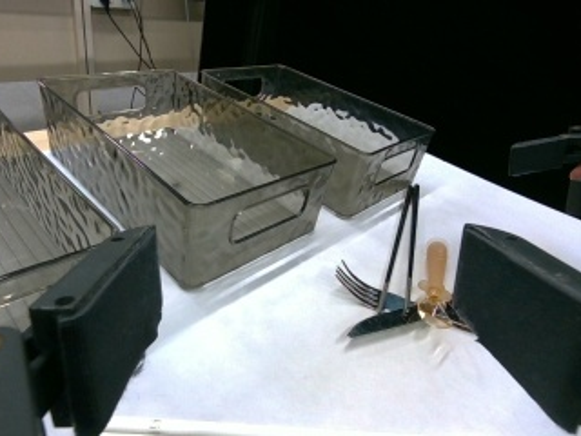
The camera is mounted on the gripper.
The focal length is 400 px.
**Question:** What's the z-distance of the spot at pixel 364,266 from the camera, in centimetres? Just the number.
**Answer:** 35.4

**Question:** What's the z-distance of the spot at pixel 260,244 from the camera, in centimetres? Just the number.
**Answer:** 32.1

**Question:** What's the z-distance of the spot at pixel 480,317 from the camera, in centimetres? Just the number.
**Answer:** 9.2

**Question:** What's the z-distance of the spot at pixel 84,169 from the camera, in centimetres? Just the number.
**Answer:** 35.2

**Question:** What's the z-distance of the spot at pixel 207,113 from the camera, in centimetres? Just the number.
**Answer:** 44.7

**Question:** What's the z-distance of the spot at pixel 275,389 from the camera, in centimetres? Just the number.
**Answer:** 23.7

